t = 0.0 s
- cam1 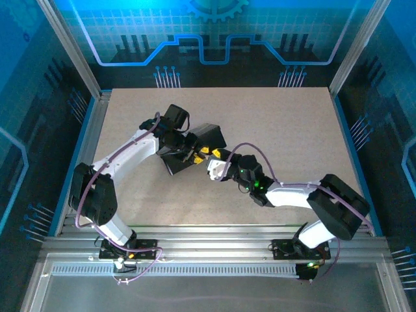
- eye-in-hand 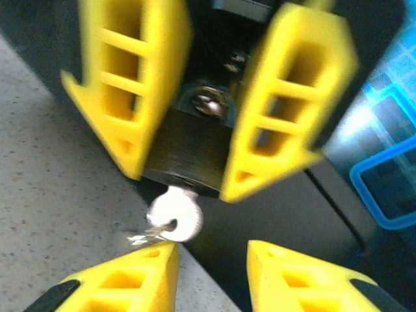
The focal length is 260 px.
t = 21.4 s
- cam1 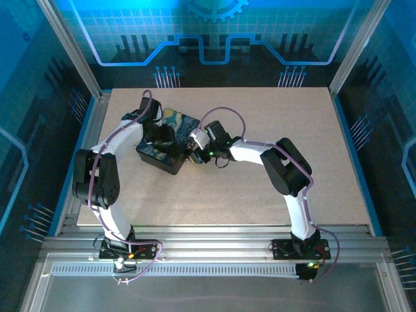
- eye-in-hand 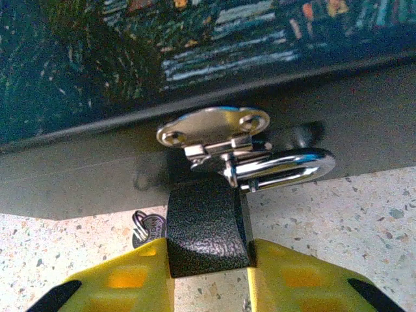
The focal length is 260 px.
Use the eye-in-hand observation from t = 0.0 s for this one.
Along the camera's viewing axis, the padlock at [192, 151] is 3.4 inches out.
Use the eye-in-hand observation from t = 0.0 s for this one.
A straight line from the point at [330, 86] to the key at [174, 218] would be 2.5 inches long.
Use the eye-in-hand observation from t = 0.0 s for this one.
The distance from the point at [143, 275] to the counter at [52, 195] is 7.0 inches.
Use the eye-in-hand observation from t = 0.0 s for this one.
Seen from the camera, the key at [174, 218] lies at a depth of 3.5 inches.
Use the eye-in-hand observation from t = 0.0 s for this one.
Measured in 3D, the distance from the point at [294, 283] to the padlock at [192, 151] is 2.0 inches.
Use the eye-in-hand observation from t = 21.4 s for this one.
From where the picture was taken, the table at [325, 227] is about 4.3 inches away.
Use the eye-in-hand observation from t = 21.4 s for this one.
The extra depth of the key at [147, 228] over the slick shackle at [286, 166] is 2.1 inches.
